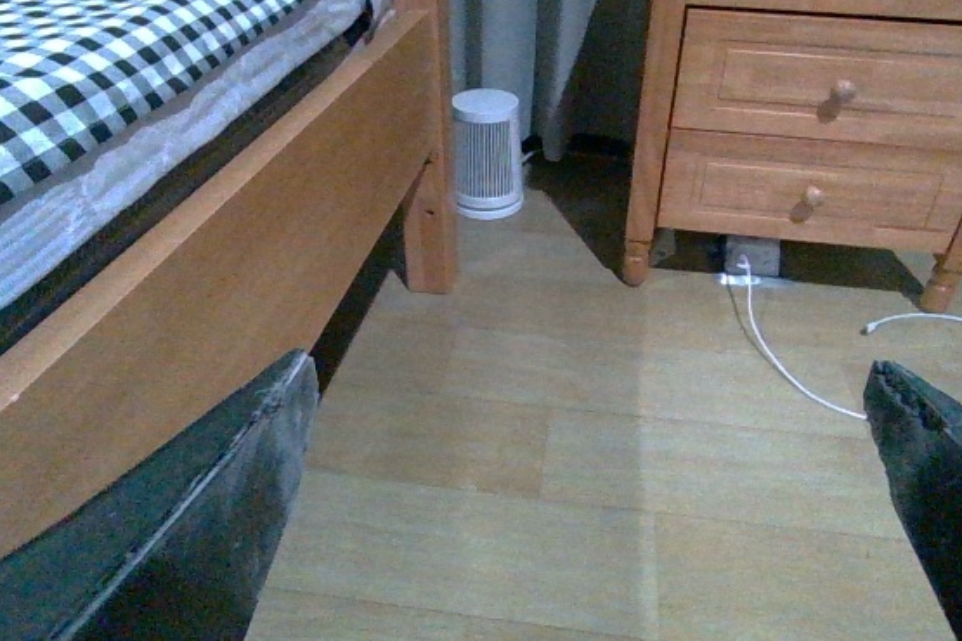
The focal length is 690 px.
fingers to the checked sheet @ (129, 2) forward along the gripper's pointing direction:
304 millimeters
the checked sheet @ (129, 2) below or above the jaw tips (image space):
above
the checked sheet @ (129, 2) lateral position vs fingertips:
222 millimeters to the left
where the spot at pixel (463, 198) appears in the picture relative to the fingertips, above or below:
above
